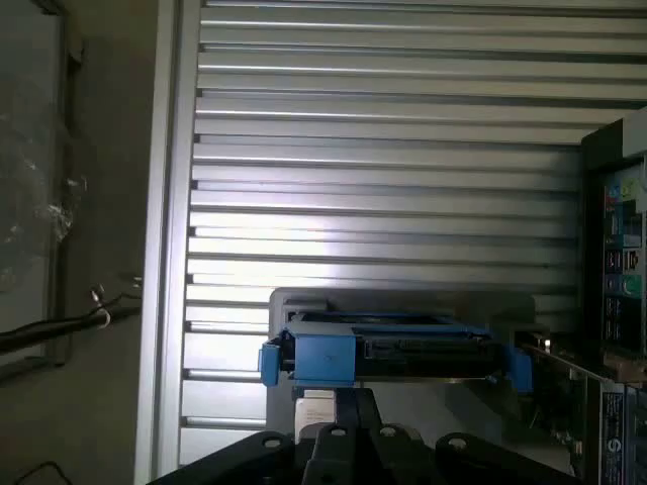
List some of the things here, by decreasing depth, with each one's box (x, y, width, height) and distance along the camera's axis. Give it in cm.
- clear plastic bag: [0, 76, 87, 216], 104.5 cm
- black cable: [0, 305, 142, 50], 52.8 cm

